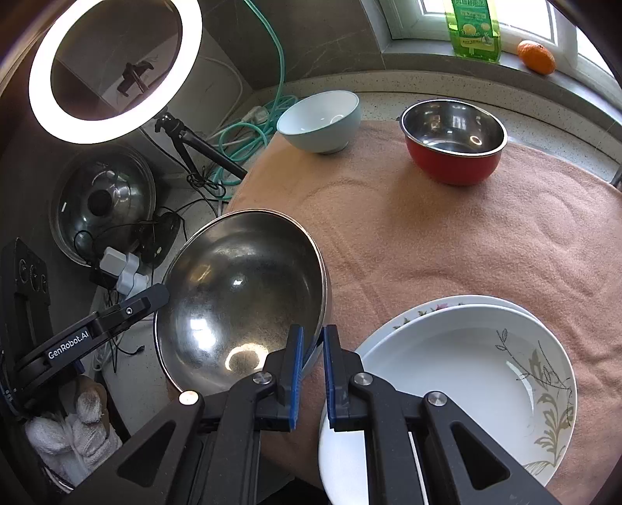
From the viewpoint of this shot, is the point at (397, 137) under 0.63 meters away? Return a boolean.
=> true
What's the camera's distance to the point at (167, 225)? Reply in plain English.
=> The point at (167, 225) appears at a camera distance of 0.442 meters.
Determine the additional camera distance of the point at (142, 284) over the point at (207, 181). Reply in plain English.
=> The point at (142, 284) is more remote from the camera than the point at (207, 181) by 0.056 meters.
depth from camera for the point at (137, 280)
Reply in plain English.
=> From the viewpoint of this photo, the point at (137, 280) is 0.405 meters away.
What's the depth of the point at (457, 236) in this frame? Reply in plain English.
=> Measured from the camera, the point at (457, 236) is 0.185 meters away.
